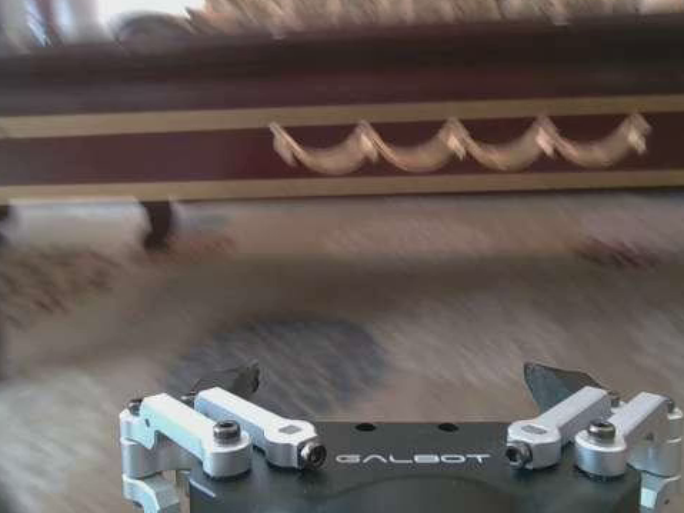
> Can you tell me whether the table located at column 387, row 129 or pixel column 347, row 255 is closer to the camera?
The table located at column 387, row 129
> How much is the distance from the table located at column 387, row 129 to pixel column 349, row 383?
Approximately 38.6 centimeters
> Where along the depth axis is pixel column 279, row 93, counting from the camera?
Approximately 67.8 centimeters
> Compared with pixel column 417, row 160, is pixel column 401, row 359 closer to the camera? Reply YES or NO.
NO
